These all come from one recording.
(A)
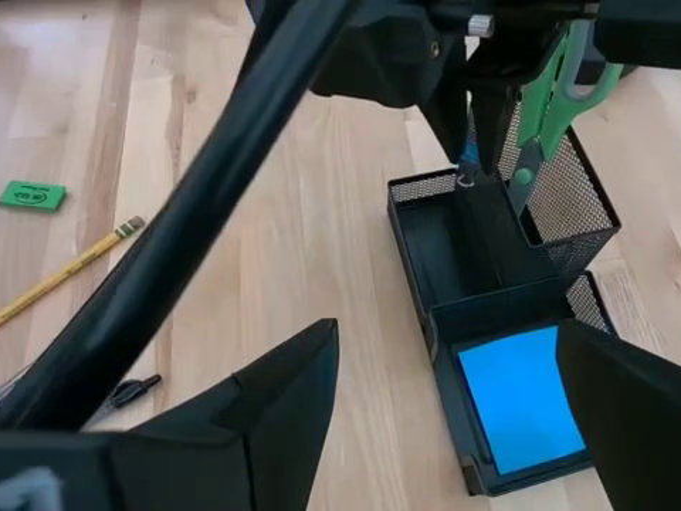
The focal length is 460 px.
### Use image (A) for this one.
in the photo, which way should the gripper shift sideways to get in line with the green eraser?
left

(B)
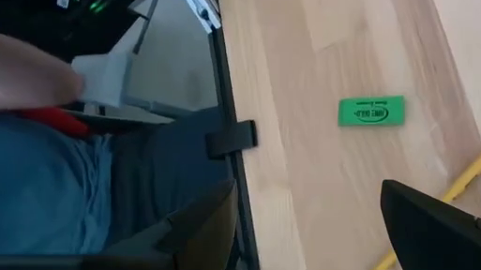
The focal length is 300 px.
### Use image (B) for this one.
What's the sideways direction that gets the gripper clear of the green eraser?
left

